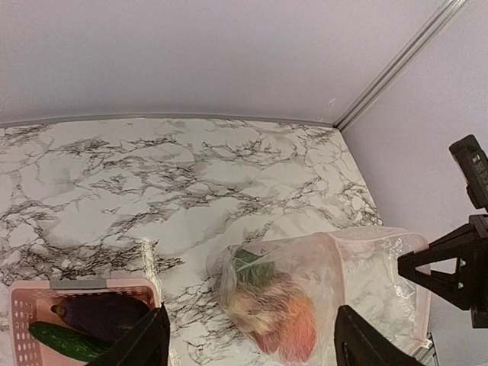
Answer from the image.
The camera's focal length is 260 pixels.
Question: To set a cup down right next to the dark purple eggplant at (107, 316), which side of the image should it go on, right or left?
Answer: Left.

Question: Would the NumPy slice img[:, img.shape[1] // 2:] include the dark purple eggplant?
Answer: No.

